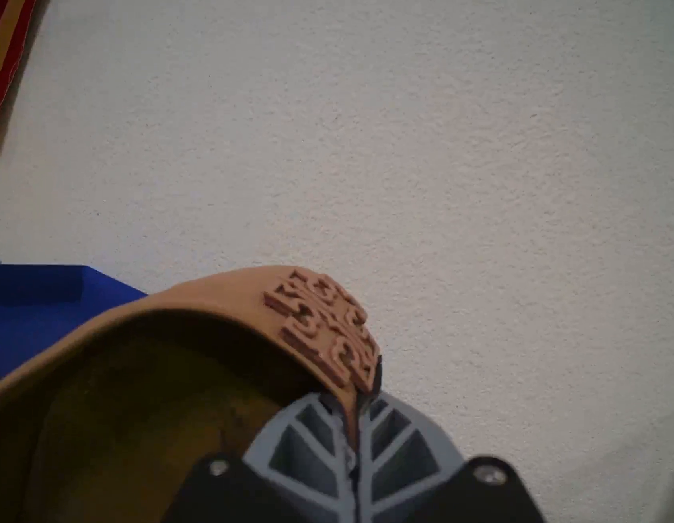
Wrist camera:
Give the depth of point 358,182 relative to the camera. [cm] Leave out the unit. 28.3
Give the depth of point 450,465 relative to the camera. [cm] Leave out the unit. 6.9
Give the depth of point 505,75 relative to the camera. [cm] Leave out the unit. 25.7
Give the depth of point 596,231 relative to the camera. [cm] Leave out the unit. 24.3
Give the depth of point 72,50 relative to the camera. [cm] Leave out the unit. 35.5
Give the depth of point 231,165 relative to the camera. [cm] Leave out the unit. 30.9
